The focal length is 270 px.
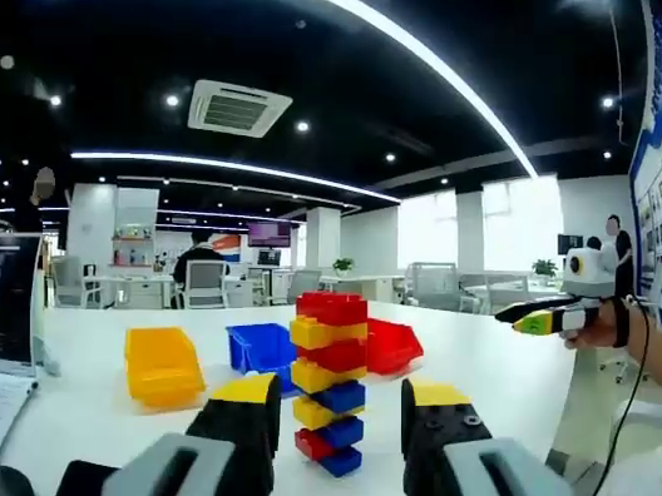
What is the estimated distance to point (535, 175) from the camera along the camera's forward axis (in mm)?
3492

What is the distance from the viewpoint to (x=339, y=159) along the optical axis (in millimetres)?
4321

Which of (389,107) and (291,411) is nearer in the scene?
(291,411)

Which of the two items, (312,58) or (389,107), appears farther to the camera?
(389,107)

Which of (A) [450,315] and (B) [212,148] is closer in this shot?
(A) [450,315]

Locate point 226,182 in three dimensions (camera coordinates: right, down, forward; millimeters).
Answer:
(-2028, -1290, 4751)

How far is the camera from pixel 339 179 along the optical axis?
514.2 centimetres

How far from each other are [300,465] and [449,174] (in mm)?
5217

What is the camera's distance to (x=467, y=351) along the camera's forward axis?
1.760ft

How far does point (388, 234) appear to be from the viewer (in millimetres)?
5762

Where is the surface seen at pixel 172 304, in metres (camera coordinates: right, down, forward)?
(-1.912, 0.668, 2.721)

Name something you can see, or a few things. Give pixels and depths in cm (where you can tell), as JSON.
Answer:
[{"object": "red bin", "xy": [391, 345]}, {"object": "yellow bin", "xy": [163, 365], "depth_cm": 38.5}, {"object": "white table", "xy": [99, 405]}, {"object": "blue bin", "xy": [261, 346], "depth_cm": 49.0}]

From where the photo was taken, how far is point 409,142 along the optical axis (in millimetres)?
3646

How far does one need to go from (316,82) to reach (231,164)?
1.99m

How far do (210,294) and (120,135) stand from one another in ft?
8.62

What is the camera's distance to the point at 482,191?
4.48 meters

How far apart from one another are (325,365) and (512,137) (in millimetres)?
3595

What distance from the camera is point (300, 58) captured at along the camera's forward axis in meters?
1.94
